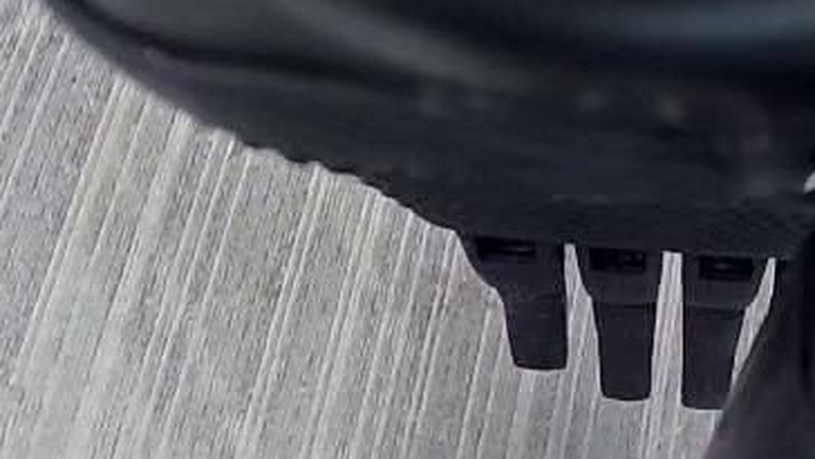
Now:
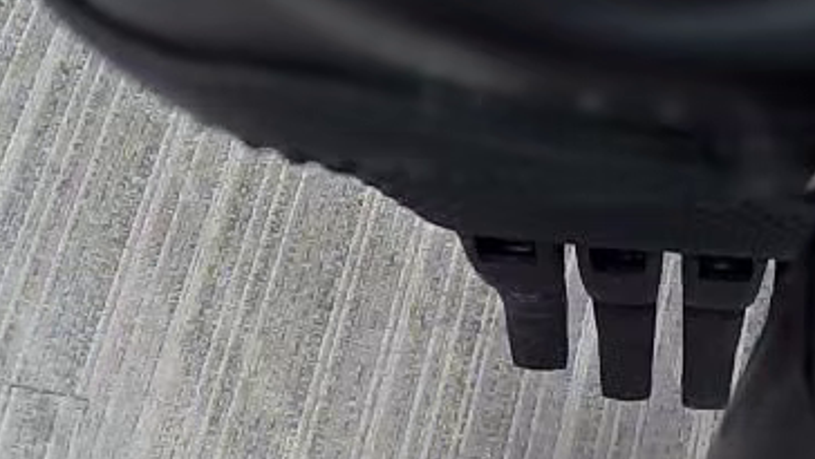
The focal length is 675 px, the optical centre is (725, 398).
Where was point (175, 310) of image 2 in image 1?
[115, 298]
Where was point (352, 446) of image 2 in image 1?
[305, 431]
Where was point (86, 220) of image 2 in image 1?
[16, 210]
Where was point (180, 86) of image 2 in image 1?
on the gripper
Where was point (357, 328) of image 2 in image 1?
[305, 315]
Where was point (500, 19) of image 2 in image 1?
on the gripper
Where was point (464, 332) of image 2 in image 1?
[415, 318]
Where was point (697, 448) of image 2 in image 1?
[650, 428]
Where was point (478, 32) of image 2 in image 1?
on the gripper
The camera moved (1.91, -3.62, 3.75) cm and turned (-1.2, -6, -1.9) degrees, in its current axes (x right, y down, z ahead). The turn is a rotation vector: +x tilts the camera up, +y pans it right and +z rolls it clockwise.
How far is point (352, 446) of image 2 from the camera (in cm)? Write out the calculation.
Same point in image 1: (305, 431)
Lens distortion: small
With the camera's turn undone = (305, 431) rotated by (1.2, 6, 1.9) degrees = (397, 403)
Parallax in x = 397 - 352 = 45 px
Pixels from centre = 397 - 725 = -328 px
Depth = (focal length * move right - pixels from centre * move ahead) / parallax = (675 * 1.91 - (-328) * 3.75) / 45 = (1289.25 - (-1230)) / 45 = 2519.25 / 45 = 56.0 cm
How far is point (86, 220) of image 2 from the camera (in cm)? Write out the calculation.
Same point in image 1: (16, 210)
Lens distortion: too large to triangulate
Depth by eye ~ 55.7 cm
